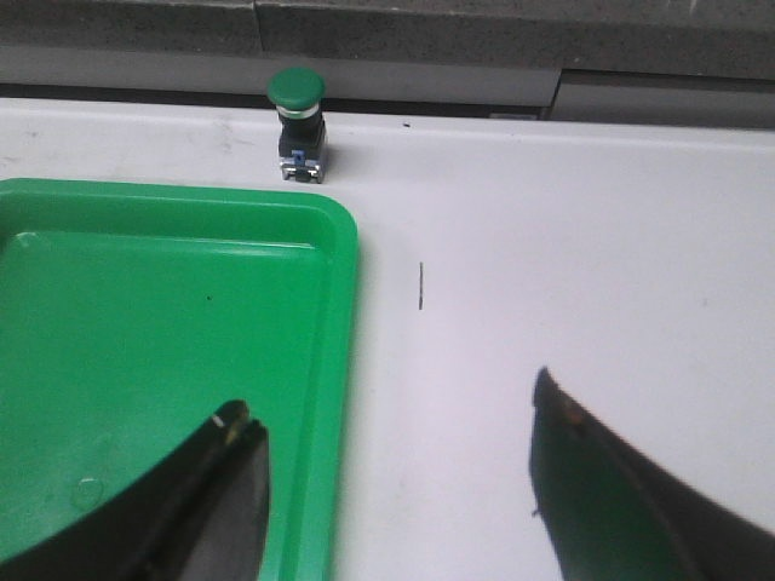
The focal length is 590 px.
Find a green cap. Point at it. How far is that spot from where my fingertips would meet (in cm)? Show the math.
Where the fingertips would meet: at (399, 440), depth: about 11.7 cm
Green cap: at (297, 87), depth: about 39.0 cm
Forward = object depth - fingertip depth = 39.0 - 11.7 = 27.3 cm
Right of the fingertips: about -5.9 cm
Down from the fingertips: about -15.5 cm
Distance = sqrt(forward^2 + right^2 + down^2) = sqrt(27.3^2 + (-5.9)^2 + (-15.5)^2) = 31.9 cm
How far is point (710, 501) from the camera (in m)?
0.076
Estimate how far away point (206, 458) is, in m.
0.088
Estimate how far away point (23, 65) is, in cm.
46.8
